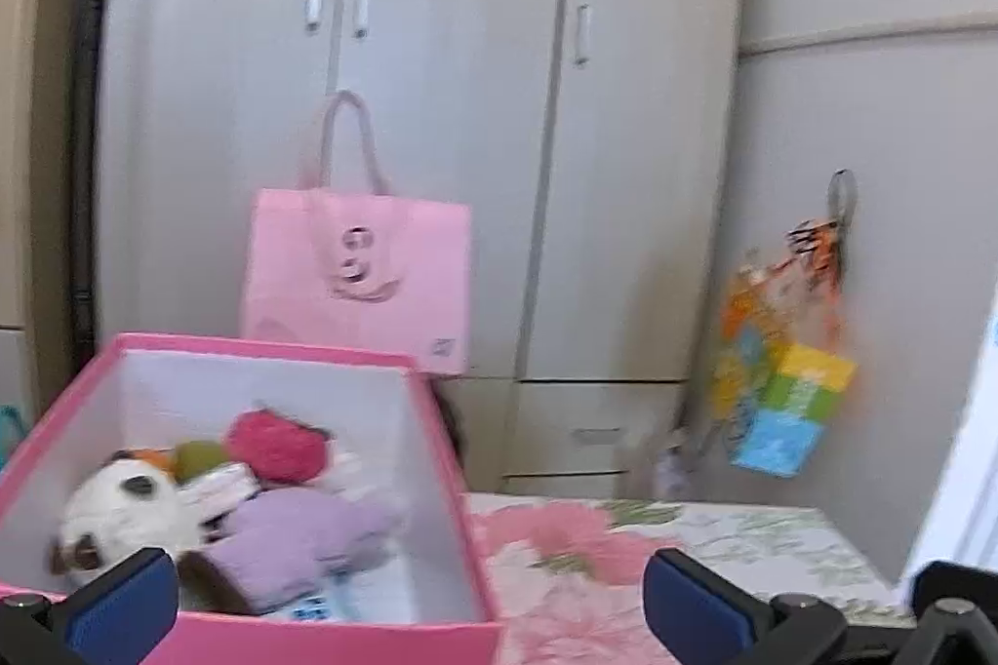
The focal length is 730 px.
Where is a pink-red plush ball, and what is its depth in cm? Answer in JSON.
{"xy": [273, 448], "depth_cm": 42.4}
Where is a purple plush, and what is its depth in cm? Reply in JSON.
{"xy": [307, 540], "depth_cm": 37.3}
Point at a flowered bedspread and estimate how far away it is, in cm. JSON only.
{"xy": [580, 594], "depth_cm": 43.4}
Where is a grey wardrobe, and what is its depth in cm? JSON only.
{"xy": [444, 28], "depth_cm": 101.4}
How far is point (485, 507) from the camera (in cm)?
53.0
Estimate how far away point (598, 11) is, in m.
1.038
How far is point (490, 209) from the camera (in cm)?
113.0
